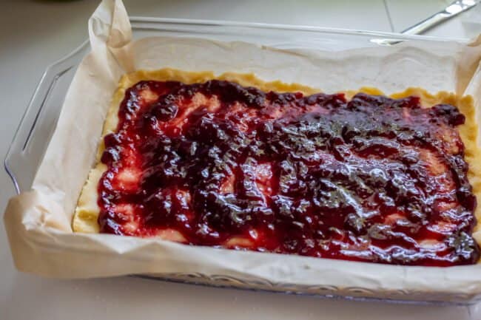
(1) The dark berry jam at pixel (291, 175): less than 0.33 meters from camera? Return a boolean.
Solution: false
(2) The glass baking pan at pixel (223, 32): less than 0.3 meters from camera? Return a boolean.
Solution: false
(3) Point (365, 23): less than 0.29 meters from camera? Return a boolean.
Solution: false
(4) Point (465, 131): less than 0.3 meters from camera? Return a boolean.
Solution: false
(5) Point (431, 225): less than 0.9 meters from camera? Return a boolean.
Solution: true
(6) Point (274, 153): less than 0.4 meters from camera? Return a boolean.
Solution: false
